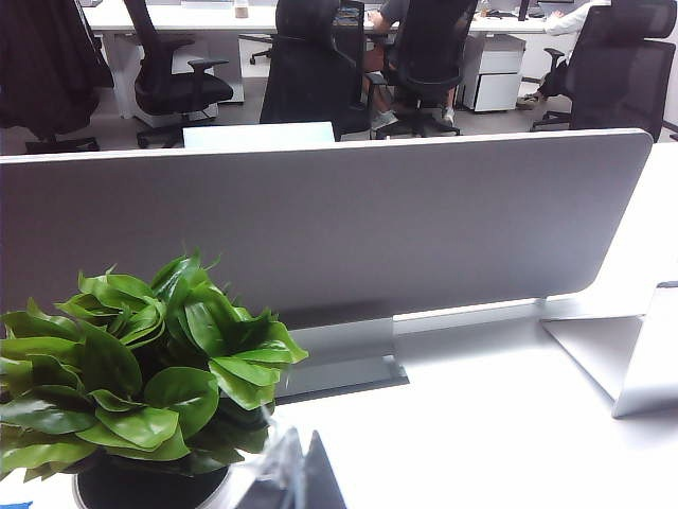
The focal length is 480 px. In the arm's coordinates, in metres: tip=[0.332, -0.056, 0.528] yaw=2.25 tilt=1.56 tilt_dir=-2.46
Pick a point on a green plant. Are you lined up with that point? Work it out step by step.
Green plant: pixel (159, 373)
Where the gripper would land if lowered vertically: below the image
Offset right in the image ~ -0.135 m
Offset up in the image ~ 0.212 m
Image right, in the arm's axes = (cos(yaw), sin(yaw)) = (cos(2.25), sin(2.25)) = (-0.628, 0.778)
Image up, in the arm's axes = (-sin(yaw), cos(yaw)) = (-0.778, -0.628)
Move = offset right * image right + offset up * image up = -0.135 * (-0.628, 0.778) + 0.212 * (-0.778, -0.628) = (-0.080, -0.238) m
Target = tip + move = (0.332, -0.056) + (-0.080, -0.238) = (0.252, -0.294) m
Distance to move = sqrt((-0.080)**2 + (-0.238)**2) = 0.251 m
Lined up (within 0.02 m)? 0.251 >= 0.02, so no
